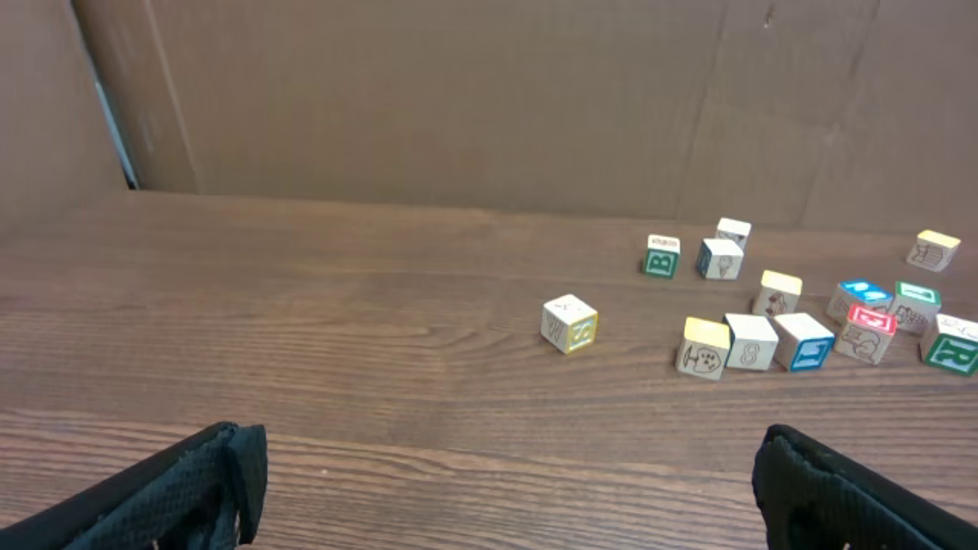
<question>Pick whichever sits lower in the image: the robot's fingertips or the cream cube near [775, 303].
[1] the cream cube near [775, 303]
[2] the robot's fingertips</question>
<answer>2</answer>
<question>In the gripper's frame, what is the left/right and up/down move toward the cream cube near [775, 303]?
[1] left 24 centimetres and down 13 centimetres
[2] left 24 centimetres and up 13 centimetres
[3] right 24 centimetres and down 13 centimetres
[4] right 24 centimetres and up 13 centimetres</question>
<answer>3</answer>
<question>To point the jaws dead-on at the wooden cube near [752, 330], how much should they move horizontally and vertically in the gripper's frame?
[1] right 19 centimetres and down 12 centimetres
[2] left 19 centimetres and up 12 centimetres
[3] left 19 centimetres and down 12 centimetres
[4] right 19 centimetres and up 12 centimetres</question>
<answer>1</answer>
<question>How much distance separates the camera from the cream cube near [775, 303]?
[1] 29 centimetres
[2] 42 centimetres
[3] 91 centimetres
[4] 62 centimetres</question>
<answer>2</answer>
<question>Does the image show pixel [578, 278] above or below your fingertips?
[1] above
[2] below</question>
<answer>1</answer>
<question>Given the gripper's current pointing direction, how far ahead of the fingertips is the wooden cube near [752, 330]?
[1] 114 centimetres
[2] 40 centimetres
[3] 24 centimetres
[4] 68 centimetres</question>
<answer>3</answer>
